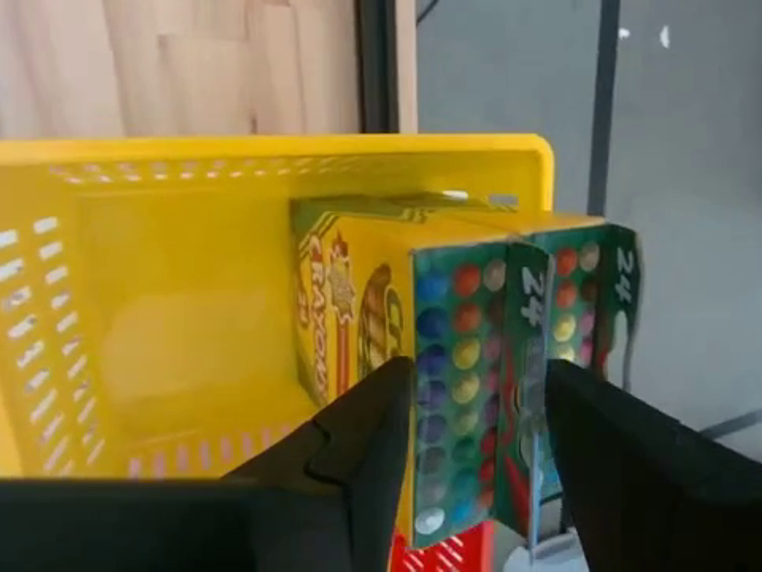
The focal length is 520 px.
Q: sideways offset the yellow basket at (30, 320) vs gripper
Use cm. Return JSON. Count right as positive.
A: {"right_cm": -10.9}
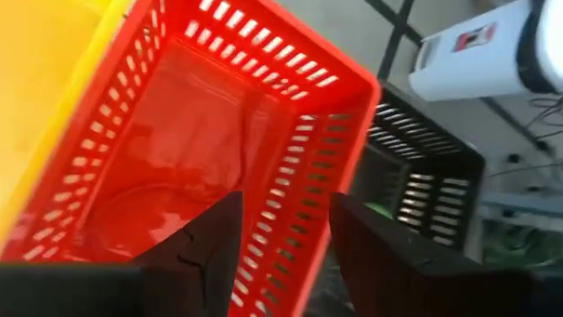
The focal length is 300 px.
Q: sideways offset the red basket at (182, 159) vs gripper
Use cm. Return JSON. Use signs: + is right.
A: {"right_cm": -5.5}
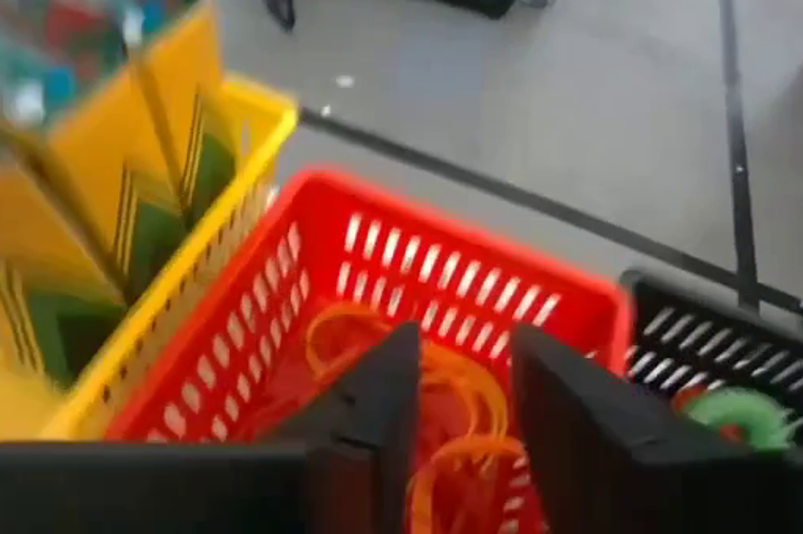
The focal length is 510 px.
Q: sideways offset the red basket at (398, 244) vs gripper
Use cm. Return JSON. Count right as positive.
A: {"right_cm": -2.0}
